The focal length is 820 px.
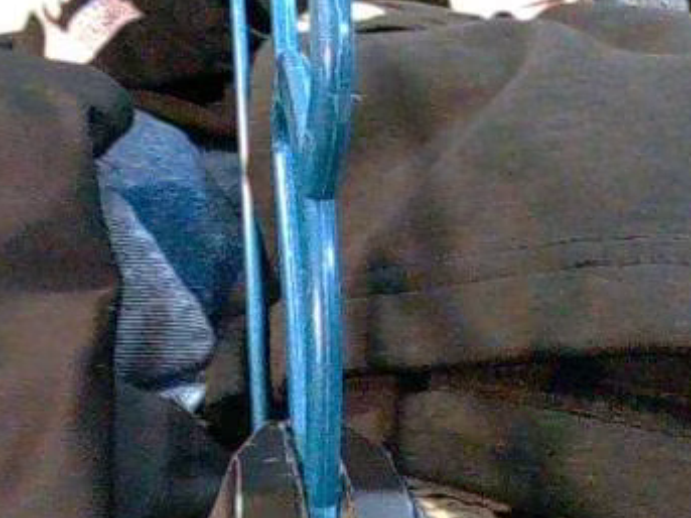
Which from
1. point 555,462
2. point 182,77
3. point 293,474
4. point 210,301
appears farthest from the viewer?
point 182,77

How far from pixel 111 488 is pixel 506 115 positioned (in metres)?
0.082

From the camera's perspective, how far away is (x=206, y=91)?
0.737 ft

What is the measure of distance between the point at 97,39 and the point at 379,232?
126mm

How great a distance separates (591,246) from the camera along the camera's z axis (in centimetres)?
11.8

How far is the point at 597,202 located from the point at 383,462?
52 mm

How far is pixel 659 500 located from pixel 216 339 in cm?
8.0

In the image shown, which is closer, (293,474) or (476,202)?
(293,474)

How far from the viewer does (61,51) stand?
0.743 ft

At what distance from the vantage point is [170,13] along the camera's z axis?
211 mm

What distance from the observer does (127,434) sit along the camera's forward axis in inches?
4.89

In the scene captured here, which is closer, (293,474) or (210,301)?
(293,474)

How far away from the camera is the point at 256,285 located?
0.433ft

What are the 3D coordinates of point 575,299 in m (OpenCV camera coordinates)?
(0.031, 0.006, 0.116)

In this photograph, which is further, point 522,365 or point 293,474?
point 522,365

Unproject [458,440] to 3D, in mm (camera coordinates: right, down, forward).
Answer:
(16, 27, 123)

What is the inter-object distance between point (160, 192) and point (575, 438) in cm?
9.1

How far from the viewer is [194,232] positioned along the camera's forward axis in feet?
0.535

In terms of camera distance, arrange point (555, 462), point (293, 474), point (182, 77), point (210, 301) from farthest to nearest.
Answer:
1. point (182, 77)
2. point (210, 301)
3. point (555, 462)
4. point (293, 474)

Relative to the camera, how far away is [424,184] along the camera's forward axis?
0.133 m

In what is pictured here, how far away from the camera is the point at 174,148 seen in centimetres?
17.6

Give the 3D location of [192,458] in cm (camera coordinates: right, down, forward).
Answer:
(-2.5, 3.3, 13.1)
